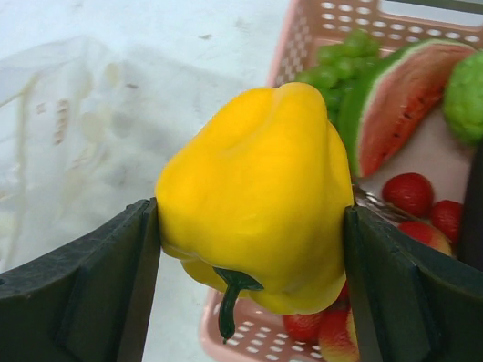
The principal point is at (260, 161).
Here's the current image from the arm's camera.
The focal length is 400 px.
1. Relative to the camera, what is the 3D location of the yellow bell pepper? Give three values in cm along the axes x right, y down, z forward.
(-0.2, 0.7, 11.8)
